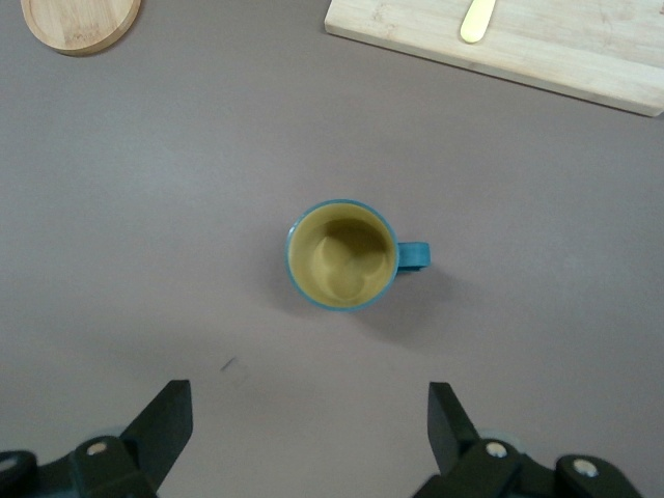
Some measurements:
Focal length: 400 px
The TCP reaches the cup at (344,255) after a tool-frame translation of 0.7 in right, 1.8 in up and 6.7 in forward.
Relative to the jaws, the side-to-side position of the cutting board at (540,47) is 8.0 in right.
Moving straight along its axis, the tool tip reaches the level of the cutting board at (540,47) after 9.2 in.
Looking through the wrist camera, the vertical separation between the gripper's forward line and the cutting board at (540,47) is 9.3 in up.
